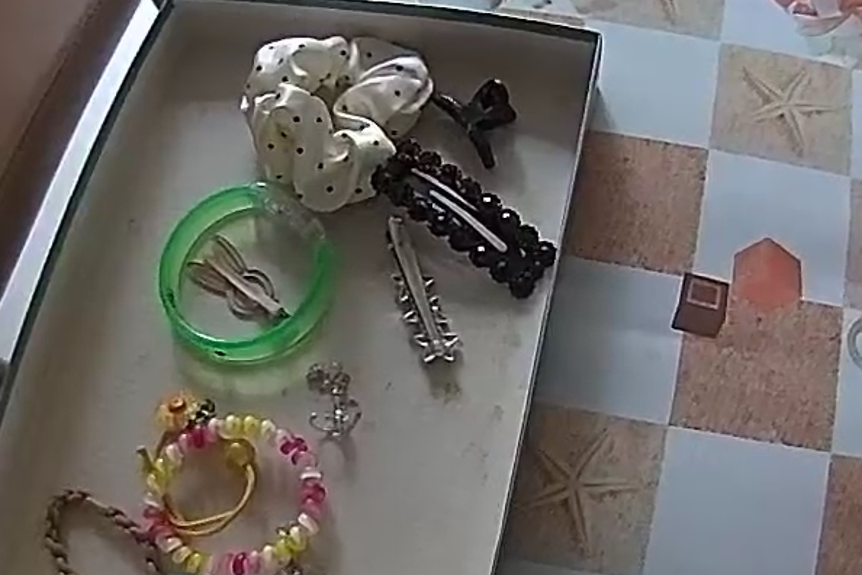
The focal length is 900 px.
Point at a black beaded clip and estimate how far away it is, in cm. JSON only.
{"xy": [421, 182], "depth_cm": 35.9}
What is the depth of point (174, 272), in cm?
36.0
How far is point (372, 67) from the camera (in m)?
0.374
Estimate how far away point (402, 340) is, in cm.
35.5
